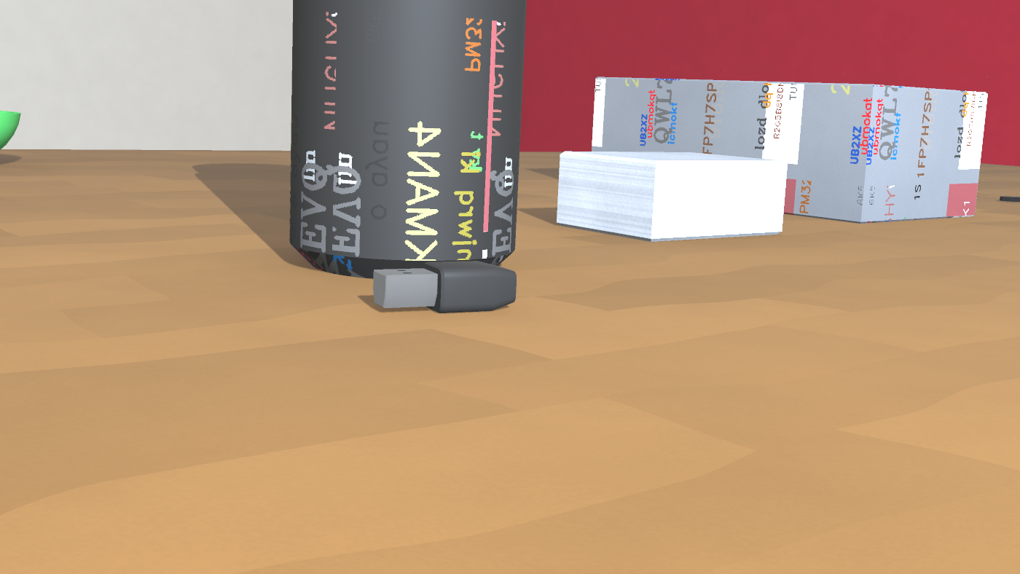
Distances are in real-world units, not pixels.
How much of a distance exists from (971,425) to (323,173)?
169 mm

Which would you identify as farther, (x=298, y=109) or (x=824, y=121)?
(x=824, y=121)

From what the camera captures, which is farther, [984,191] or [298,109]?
[984,191]

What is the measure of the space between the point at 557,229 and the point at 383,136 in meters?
0.150

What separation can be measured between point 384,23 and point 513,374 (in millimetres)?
115

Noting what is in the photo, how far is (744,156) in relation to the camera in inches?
21.47

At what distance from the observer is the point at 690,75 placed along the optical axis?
3557 millimetres

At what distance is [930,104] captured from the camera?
52.3 cm

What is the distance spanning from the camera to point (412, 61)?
28.4 cm

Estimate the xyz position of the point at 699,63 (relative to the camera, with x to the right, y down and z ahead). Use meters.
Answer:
(0.564, -0.666, 3.530)

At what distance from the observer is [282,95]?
348.4cm

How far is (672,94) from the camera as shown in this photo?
0.576 metres

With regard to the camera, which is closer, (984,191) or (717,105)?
(717,105)

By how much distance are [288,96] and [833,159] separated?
3134 millimetres

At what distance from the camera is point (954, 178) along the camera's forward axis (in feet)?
1.791

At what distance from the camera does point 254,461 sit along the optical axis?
151 millimetres

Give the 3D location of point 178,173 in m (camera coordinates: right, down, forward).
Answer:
(-0.169, -0.058, 0.603)
